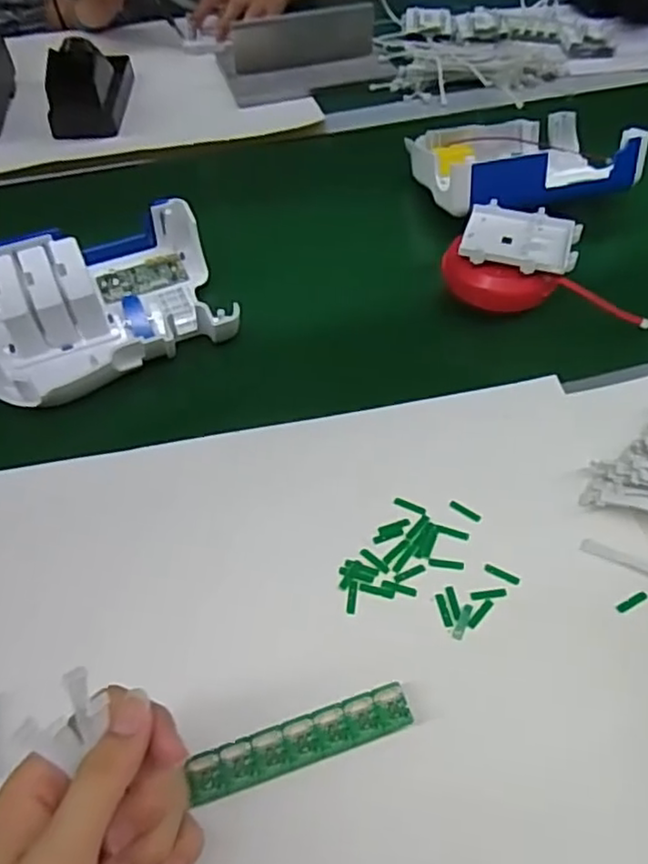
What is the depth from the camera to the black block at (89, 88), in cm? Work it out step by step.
Opposite edges: (82, 37), (82, 139)
Physical size parallel to the image plane ≈ 11.3 cm
Size in pixels = 139 − 37 = 102 px
Focal length ≈ 660 px
Depth = focal length × physical size / size in pixels = 660 × 11.3 / 102 = 73.1 cm
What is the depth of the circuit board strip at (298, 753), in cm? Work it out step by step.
Opposite edges: (188, 784), (407, 702)
Physical size parallel to the image plane ≈ 11.5 cm
Size in pixels = √((407 − 188)² + (784 − 702)²) = 234 px
Depth = focal length × physical size / size in pixels = 660 × 11.5 / 234 = 32.4 cm
